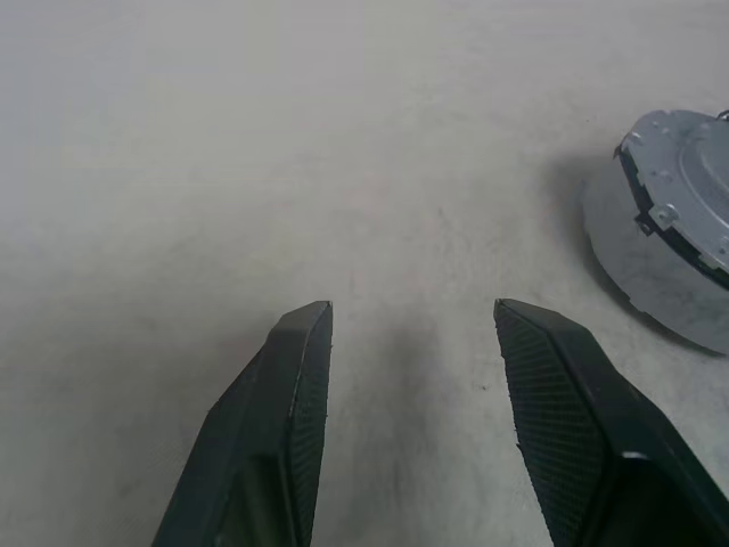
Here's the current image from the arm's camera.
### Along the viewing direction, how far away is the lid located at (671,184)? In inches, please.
Around 5.5 in.

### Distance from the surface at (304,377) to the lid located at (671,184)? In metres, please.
Around 0.135 m.

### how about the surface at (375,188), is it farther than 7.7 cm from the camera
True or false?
True.

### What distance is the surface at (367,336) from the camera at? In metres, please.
Around 0.132 m.

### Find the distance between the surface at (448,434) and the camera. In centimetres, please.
Around 11.8 cm.

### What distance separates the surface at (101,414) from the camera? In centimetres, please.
Around 10.8 cm.

